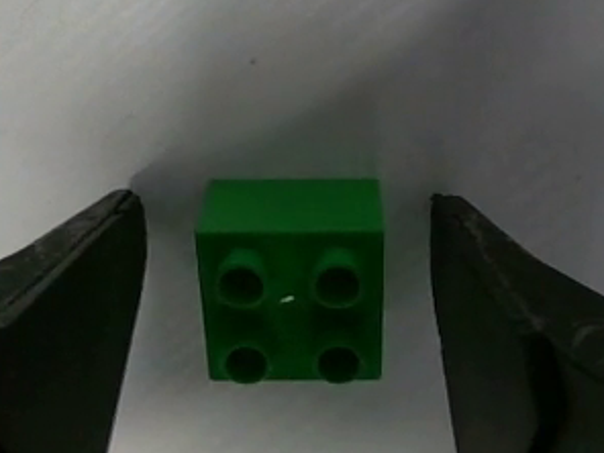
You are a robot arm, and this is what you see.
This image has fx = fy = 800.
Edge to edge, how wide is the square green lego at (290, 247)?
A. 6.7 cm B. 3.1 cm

B

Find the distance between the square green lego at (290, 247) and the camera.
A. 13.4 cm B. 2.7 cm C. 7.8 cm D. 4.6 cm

A

